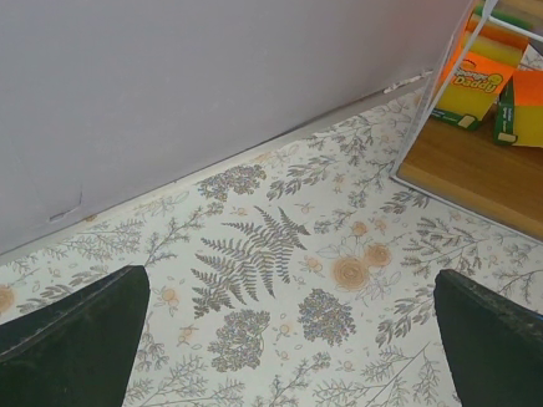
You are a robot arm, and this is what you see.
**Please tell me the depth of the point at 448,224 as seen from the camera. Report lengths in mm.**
approximately 507 millimetres

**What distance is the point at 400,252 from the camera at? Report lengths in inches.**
approximately 19.0 inches

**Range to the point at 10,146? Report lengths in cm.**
approximately 36.9 centimetres

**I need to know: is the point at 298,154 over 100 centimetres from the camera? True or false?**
false

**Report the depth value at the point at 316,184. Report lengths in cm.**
approximately 51.2 centimetres

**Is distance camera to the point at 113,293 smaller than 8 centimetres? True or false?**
false

